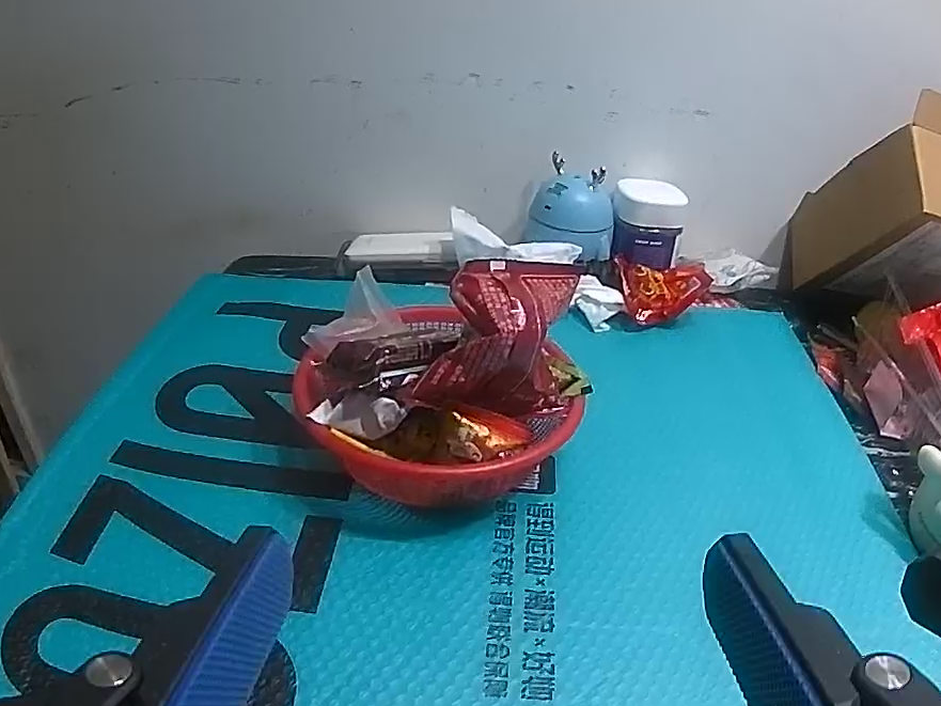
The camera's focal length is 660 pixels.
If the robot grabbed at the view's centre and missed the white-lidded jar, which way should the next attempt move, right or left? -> right
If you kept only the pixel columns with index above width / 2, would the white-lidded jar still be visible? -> yes
